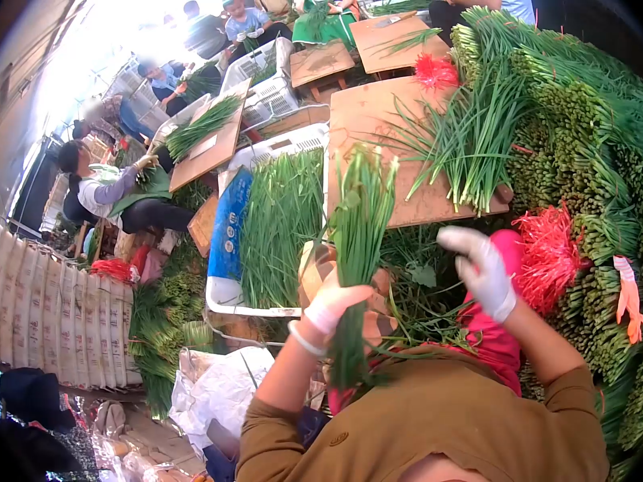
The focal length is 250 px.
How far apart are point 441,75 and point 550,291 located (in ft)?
2.397

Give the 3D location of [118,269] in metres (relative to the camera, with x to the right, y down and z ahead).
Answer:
(-1.165, 0.158, 1.055)

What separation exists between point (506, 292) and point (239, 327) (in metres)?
1.064

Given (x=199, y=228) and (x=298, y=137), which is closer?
(x=298, y=137)

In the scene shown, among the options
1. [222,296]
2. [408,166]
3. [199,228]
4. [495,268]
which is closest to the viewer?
[495,268]

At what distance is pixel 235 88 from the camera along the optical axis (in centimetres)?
114.9

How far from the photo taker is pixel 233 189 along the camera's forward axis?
96.8cm

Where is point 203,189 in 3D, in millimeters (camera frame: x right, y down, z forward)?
(-678, -291, 1275)

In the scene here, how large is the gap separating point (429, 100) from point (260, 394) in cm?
88.7

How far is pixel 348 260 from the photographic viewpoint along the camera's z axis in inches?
14.30

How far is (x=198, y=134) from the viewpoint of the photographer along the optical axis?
103.7 cm

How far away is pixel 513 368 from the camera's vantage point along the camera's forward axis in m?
0.336

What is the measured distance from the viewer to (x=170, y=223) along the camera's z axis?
1.192 metres

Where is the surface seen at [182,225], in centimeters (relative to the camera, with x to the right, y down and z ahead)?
(-77.3, -8.5, 121.5)

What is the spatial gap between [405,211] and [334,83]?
1.236 m

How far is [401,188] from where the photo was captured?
0.577 metres

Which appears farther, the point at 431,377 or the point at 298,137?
the point at 298,137

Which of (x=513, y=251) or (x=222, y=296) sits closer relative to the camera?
(x=513, y=251)

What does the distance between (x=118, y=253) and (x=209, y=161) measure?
117.9 cm

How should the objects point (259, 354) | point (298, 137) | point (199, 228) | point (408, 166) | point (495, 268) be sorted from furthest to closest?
point (199, 228) > point (298, 137) > point (259, 354) > point (408, 166) > point (495, 268)

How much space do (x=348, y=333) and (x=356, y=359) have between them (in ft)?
0.197

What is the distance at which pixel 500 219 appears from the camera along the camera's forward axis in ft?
1.927

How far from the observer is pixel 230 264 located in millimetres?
900
